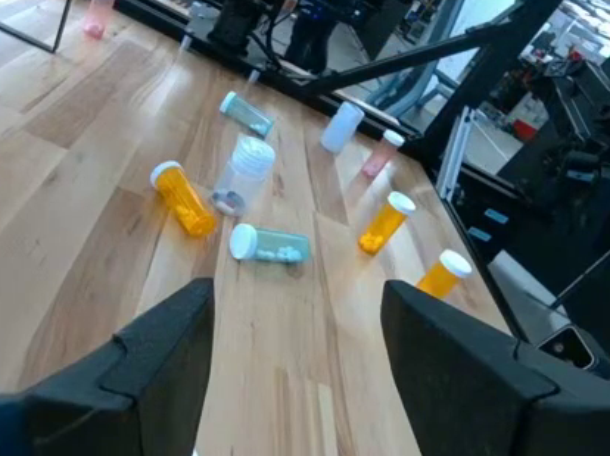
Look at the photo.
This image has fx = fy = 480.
Q1. Guess how far the white cap at (242, 243) is from the lens.
A1. Approximately 14.2 inches.

Q2. Is the white cap at (242, 243) on the left or right of the gripper as seen in the photo?
A2. Left, that's it.

